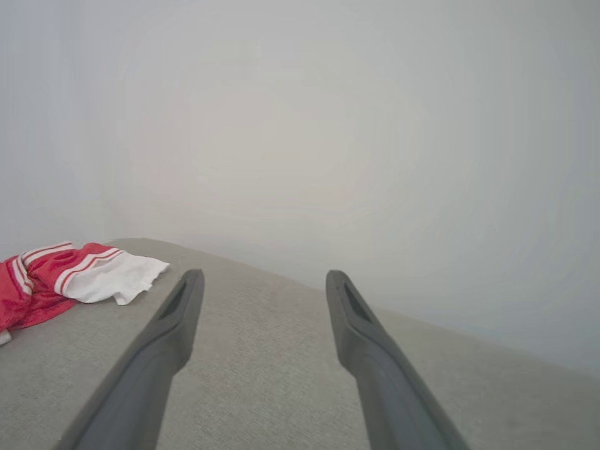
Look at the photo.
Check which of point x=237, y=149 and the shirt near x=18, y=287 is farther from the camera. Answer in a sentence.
Of point x=237, y=149 and the shirt near x=18, y=287, the camera is farther from point x=237, y=149.
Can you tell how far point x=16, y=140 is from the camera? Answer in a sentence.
The distance from the camera to point x=16, y=140 is 689 millimeters.
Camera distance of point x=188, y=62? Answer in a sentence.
Along the camera's viewing axis, point x=188, y=62 is 582 millimeters out.
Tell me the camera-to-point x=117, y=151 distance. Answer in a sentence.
Looking through the camera, point x=117, y=151 is about 775 millimeters away.
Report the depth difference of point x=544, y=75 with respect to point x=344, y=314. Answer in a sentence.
The range offset of point x=544, y=75 beyond point x=344, y=314 is 309 millimeters.
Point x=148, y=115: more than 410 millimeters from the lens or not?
Yes
